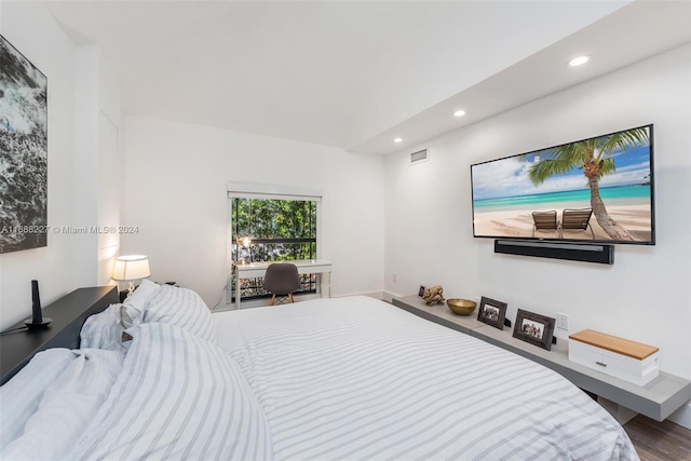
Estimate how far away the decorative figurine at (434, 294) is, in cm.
339.1
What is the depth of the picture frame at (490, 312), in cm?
278.9
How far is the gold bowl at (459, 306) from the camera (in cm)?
299.4
